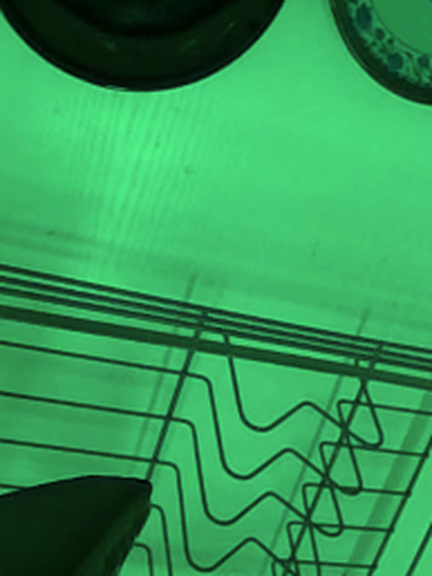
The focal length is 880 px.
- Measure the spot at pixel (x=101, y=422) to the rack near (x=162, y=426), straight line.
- approximately 36 millimetres
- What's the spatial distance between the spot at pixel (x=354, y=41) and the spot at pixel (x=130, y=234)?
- approximately 154 millimetres
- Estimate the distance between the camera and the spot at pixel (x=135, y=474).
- approximately 538 millimetres
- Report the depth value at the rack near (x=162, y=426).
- approximately 529 millimetres
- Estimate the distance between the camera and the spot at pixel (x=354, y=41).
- approximately 438 millimetres
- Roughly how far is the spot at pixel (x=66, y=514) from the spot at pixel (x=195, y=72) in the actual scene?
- approximately 325 millimetres
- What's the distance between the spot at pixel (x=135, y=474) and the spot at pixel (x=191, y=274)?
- approximately 135 millimetres
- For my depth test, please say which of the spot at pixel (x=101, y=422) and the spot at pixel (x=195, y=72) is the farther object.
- the spot at pixel (x=101, y=422)
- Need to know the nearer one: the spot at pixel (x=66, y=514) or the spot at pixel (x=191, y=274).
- the spot at pixel (x=66, y=514)
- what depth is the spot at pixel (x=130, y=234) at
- approximately 470 millimetres
